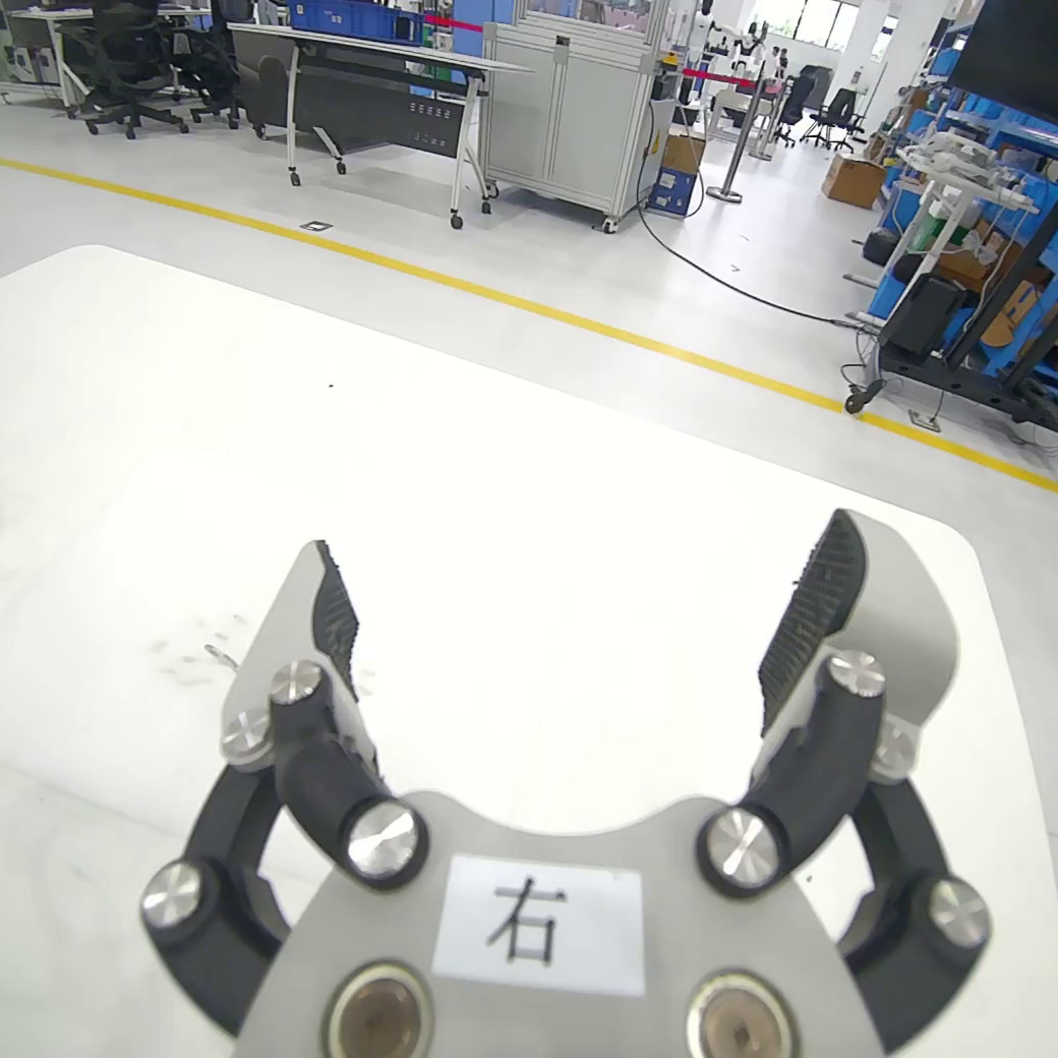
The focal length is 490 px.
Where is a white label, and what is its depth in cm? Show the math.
Position in the image: (518, 923)
Opposite edges: (442, 916), (642, 935)
Span in pixels = √((642 − 442)² + (935 − 916)²) = 201 px
Actual span ≈ 2.2 cm
Depth = focal length × actual span / span in pixels = 490 × 2.2 / 201 = 5.4 cm
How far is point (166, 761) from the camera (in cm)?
21.5
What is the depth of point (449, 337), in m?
1.951
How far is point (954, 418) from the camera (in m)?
1.955
